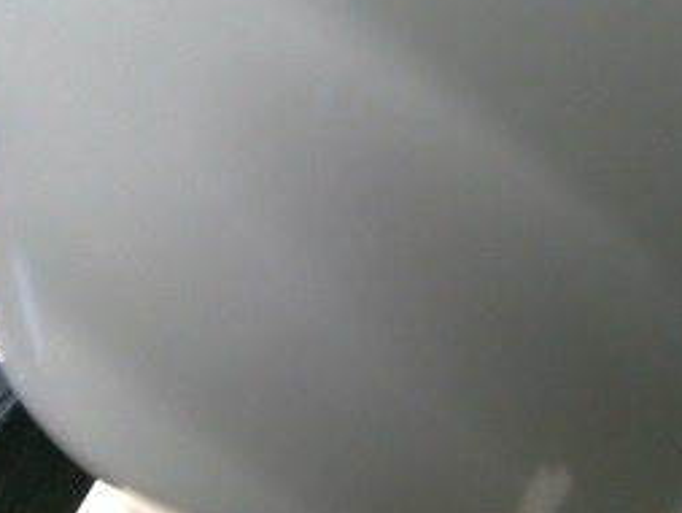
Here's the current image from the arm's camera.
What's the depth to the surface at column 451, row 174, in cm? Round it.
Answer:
4
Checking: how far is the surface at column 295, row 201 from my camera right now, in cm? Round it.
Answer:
4
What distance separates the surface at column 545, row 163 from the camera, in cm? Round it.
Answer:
4
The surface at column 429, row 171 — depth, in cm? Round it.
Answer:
4
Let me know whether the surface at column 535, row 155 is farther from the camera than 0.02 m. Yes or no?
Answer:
yes
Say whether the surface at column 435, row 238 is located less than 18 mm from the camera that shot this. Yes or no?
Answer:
no
